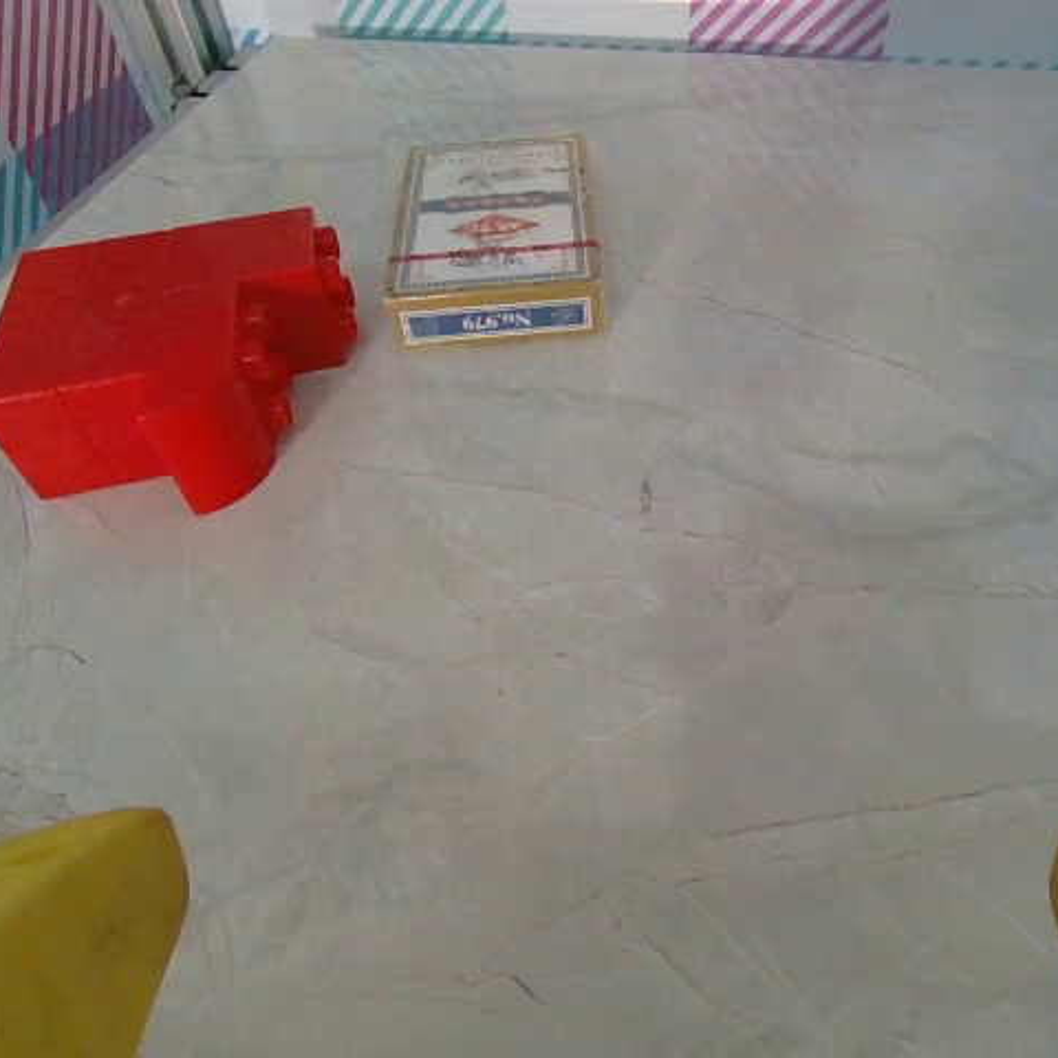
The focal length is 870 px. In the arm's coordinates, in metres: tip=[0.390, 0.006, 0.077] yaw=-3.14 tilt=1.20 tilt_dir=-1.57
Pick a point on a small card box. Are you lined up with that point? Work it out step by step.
Small card box: at (494, 245)
Where the gripper would land if lowered vertically: (619, 1007)
Gap right in the picture ≈ -0.033 m
Gap up in the picture ≈ 0.189 m
Picture right, in the arm's axes = (cos(yaw), sin(yaw)) = (cos(-3.14), sin(-3.14)) = (-1.000, -0.002)
Picture up, in the arm's axes = (-sin(yaw), cos(yaw)) = (0.002, -1.000)
Move = gap right * picture right + gap up * picture up = -0.033 * (-1.000, -0.002) + 0.189 * (0.002, -1.000) = (0.033, -0.189) m
Target = tip + move = (0.390, 0.006) + (0.033, -0.189) = (0.423, -0.183) m
Distance to move = sqrt(0.033^2 + (-0.189)^2) = 0.192 m
Lined up (within 0.02 m)? 0.192 >= 0.02, so no
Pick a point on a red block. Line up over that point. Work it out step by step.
Red block: at (148, 355)
Where the gripper would land if lowered vertically: (619, 1007)
Gap right in the picture ≈ -0.106 m
Gap up in the picture ≈ 0.126 m
Picture right, in the arm's axes = (cos(yaw), sin(yaw)) = (cos(-3.14), sin(-3.14)) = (-1.000, -0.002)
Picture up, in the arm's axes = (-sin(yaw), cos(yaw)) = (0.002, -1.000)
Move = gap right * picture right + gap up * picture up = -0.106 * (-1.000, -0.002) + 0.126 * (0.002, -1.000) = (0.106, -0.126) m
Target = tip + move = (0.390, 0.006) + (0.106, -0.126) = (0.496, -0.120) m
Distance to move = sqrt(0.106^2 + (-0.126)^2) = 0.165 m
Lined up before the move (within 0.02 m)? 0.165 >= 0.02, so no
